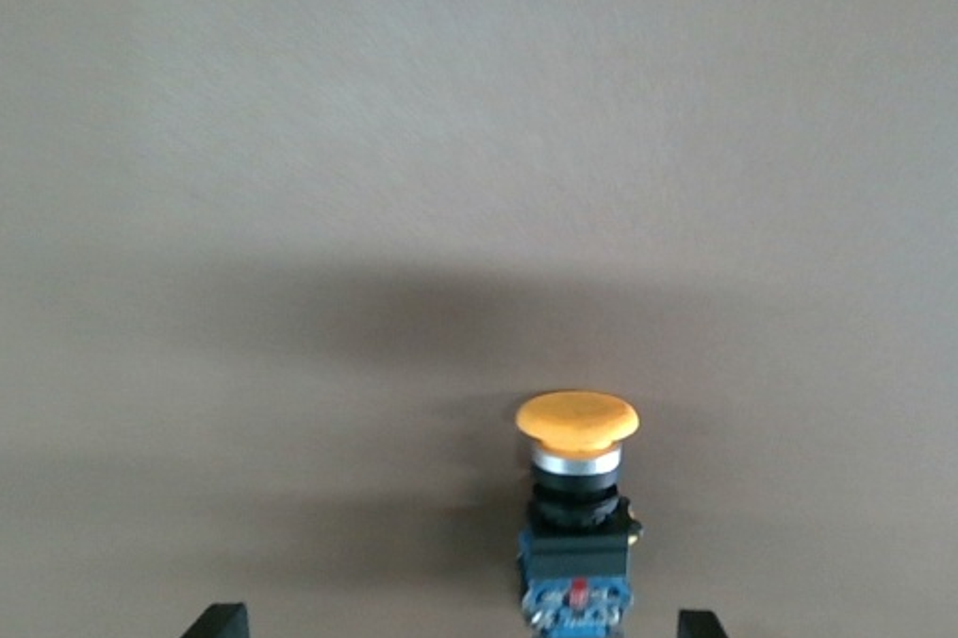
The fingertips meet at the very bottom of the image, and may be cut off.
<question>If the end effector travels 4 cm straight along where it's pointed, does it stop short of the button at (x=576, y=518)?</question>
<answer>Yep</answer>
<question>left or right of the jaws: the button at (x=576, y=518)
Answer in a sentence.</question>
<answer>The side of the gripper that the button at (x=576, y=518) is on is the right.</answer>
